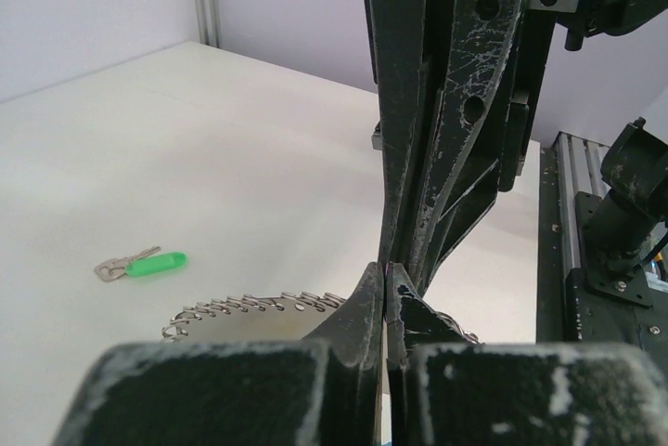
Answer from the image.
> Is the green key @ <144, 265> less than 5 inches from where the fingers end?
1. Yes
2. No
2.
